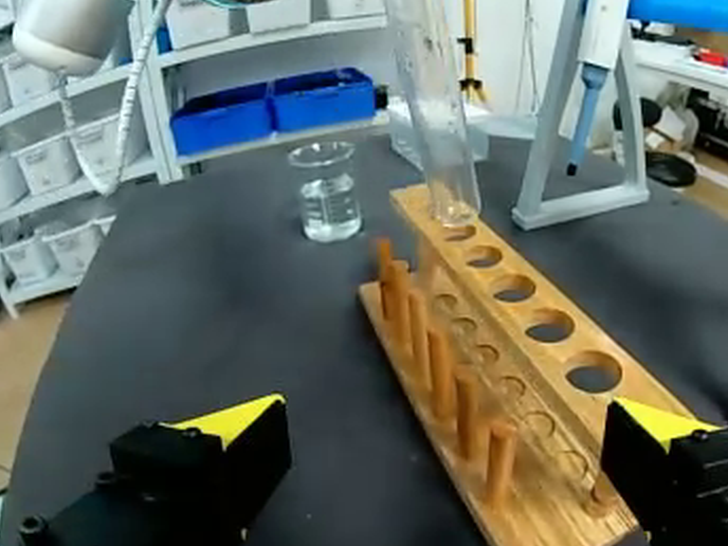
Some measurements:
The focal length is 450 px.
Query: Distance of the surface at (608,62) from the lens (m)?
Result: 0.260
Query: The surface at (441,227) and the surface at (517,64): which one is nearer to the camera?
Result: surface at (441,227)
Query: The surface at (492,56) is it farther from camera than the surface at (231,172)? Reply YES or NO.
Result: YES
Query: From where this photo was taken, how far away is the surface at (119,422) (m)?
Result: 0.267
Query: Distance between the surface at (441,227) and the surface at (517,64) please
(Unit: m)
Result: 2.528
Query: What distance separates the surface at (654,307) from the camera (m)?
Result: 0.278
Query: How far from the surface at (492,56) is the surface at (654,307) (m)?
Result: 2.409
